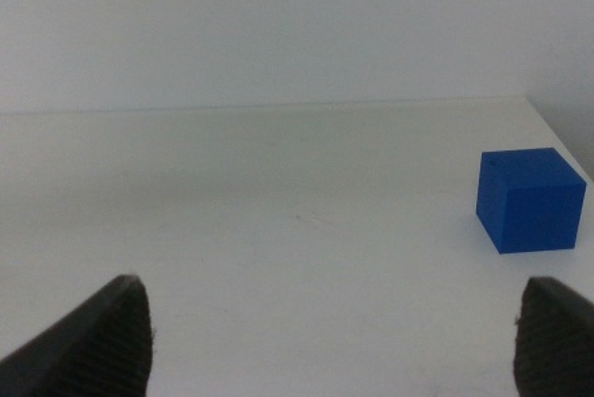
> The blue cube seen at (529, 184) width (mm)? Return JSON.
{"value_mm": 71}
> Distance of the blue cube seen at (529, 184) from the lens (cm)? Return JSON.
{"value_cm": 37.8}
